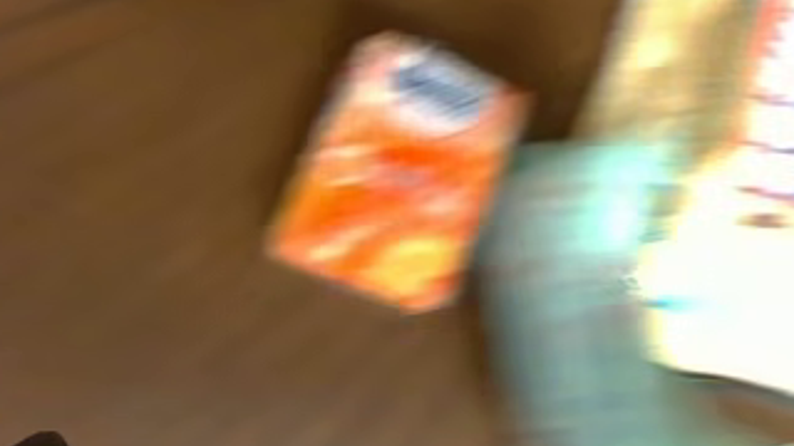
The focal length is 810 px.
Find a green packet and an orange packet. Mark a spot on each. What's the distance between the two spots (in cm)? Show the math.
Green packet: pixel (631, 434), depth ≈ 27.3 cm
Orange packet: pixel (420, 122), depth ≈ 24.7 cm
Offset across the image ≈ 12.5 cm
Depth offset = 27.3 - 24.7 = 2.6 cm
Total distance = sqrt(offset across the image^2 + depth offset^2) = sqrt(12.5^2 + 2.6^2) = 12.8 cm
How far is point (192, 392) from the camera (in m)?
0.25
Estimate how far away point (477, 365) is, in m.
0.27
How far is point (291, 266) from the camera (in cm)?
25.9
